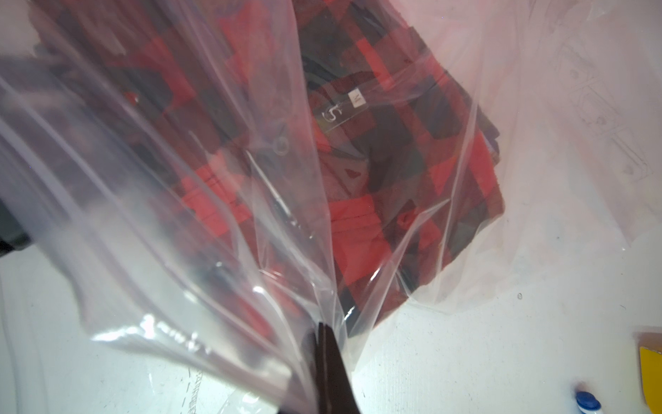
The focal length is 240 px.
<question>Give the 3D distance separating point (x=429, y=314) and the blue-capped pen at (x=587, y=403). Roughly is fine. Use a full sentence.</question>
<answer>From point (x=429, y=314) to the blue-capped pen at (x=587, y=403) it is 7 inches.</answer>
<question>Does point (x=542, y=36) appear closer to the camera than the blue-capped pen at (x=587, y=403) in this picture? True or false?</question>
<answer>False.</answer>
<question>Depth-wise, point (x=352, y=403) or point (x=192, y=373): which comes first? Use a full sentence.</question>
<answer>Of the two, point (x=352, y=403) and point (x=192, y=373), the one nearest the camera is point (x=352, y=403).</answer>
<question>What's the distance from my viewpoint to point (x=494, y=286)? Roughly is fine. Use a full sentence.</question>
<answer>The z-distance from the camera to point (x=494, y=286) is 10 inches.</answer>
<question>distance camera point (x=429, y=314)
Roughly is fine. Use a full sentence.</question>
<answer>Point (x=429, y=314) lies at roughly 10 inches from the camera.</answer>
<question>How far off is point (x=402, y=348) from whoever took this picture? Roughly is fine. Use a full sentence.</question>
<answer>Point (x=402, y=348) lies at roughly 9 inches from the camera.</answer>
